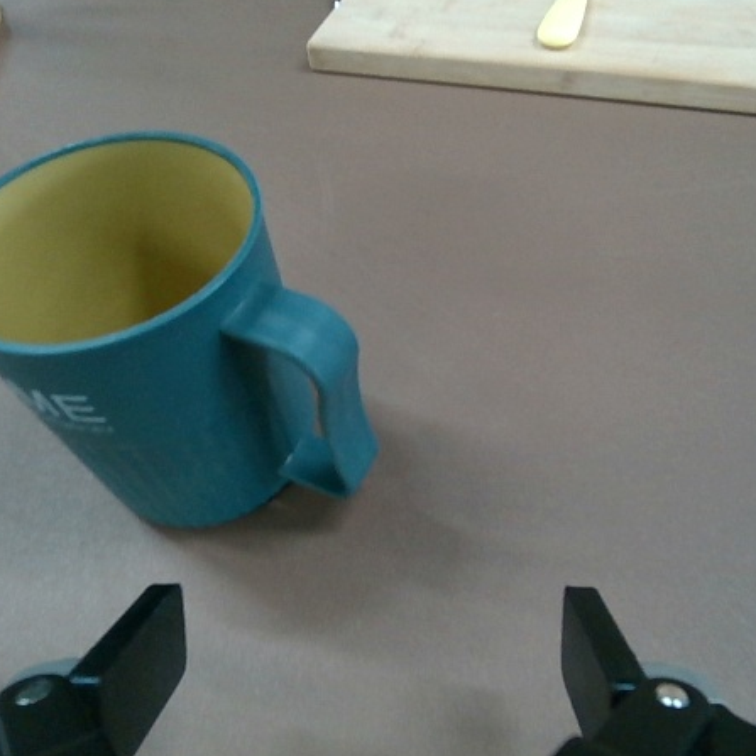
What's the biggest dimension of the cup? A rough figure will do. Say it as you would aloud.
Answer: Five inches
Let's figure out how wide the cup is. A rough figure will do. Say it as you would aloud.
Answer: Three inches
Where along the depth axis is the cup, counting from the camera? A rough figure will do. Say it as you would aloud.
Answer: Eight inches
